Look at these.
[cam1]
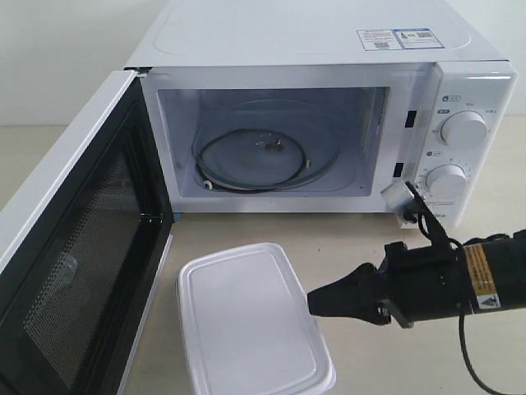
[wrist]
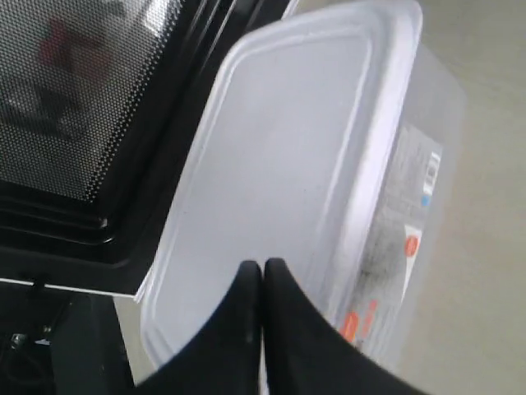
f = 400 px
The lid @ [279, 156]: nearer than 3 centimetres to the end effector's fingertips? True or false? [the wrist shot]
false
